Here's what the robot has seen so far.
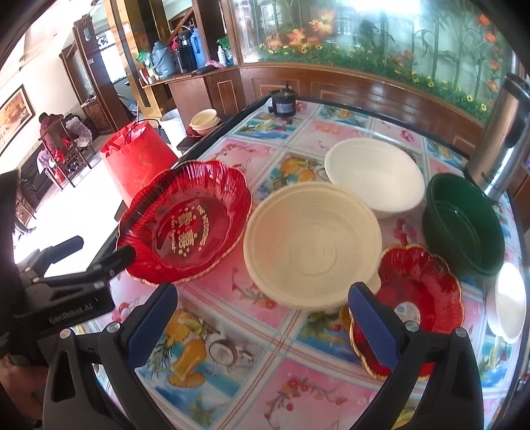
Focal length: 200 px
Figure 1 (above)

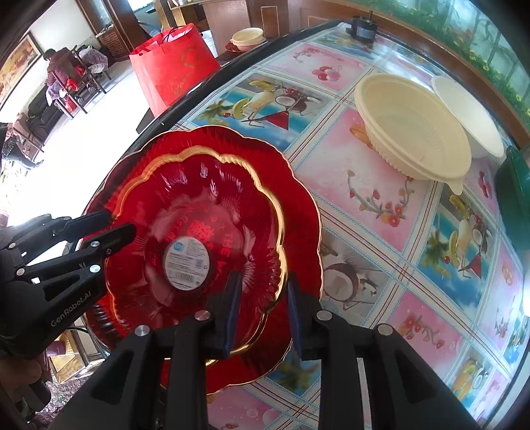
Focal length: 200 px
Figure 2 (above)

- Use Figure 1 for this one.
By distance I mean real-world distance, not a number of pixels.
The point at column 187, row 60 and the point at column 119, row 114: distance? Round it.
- 243 centimetres
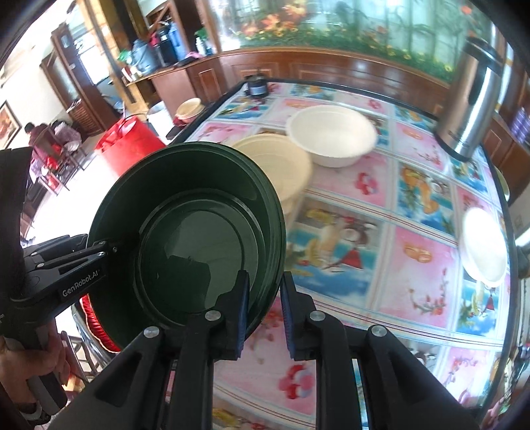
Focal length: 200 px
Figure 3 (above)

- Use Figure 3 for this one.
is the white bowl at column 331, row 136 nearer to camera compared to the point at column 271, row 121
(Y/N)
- Y
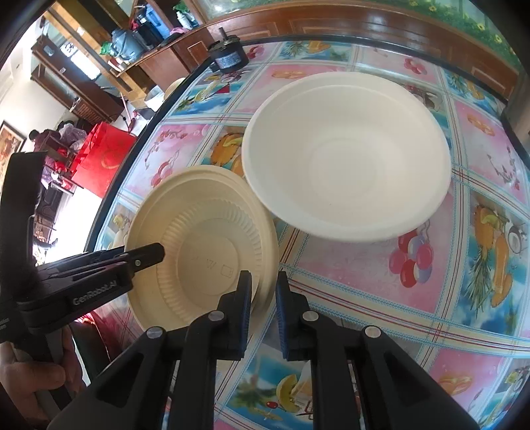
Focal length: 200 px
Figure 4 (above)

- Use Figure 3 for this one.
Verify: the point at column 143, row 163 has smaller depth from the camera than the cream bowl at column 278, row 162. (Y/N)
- Y
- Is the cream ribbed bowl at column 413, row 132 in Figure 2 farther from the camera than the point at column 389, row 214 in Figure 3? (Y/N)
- N
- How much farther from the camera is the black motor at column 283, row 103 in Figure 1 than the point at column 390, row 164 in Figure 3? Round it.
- 11 centimetres
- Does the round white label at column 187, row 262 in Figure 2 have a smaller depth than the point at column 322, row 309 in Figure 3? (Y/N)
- Y
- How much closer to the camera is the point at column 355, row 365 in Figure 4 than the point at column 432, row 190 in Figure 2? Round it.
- 10 centimetres
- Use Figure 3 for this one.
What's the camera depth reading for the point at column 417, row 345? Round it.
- 17 centimetres
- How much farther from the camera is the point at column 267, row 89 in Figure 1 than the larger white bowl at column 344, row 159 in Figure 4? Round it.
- 96 centimetres
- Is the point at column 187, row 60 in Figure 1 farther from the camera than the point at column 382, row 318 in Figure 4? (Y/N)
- Y
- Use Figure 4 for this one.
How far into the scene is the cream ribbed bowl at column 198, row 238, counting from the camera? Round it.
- 18 centimetres
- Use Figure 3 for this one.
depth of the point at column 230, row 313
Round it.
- 8 centimetres
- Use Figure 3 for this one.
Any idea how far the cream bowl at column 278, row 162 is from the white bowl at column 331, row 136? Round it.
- 12 centimetres
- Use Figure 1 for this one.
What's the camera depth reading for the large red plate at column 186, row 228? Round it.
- 28 centimetres
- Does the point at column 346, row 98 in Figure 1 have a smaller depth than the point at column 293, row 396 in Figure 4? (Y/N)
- N
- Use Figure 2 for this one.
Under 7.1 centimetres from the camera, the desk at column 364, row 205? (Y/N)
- N
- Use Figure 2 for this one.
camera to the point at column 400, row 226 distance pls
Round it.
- 16 centimetres
